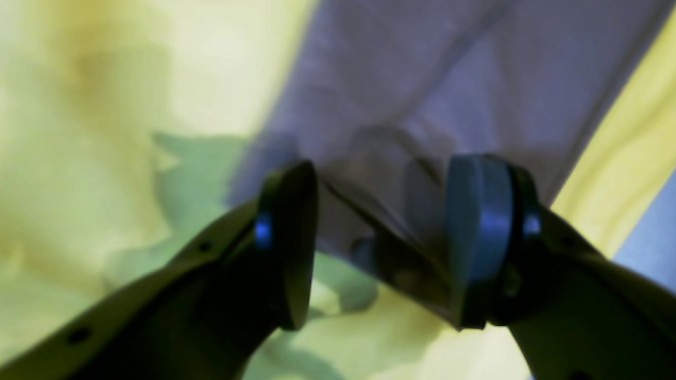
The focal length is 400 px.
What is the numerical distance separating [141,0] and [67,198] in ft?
0.232

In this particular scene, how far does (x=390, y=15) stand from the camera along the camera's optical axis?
0.151 meters

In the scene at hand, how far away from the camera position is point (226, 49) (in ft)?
0.482

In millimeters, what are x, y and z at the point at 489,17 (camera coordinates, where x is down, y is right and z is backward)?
(-68, 60, -156)

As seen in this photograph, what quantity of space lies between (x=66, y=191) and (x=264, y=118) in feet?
0.233

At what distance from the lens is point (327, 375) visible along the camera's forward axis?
0.171 meters

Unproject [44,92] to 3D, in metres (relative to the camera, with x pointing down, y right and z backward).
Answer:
(-0.031, -0.092, -0.143)

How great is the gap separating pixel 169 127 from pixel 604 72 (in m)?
0.181

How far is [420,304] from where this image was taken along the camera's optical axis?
0.173 m

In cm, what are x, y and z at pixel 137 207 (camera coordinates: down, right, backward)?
(0.7, -7.1, -15.5)

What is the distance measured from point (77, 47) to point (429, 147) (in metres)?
0.123

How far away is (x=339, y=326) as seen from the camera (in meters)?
0.168

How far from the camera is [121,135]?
0.149 metres

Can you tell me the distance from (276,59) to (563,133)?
0.127 metres

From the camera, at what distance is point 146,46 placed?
14.3 centimetres

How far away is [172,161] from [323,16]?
0.243 feet

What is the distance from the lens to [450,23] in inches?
6.09

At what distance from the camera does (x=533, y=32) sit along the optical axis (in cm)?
16.0
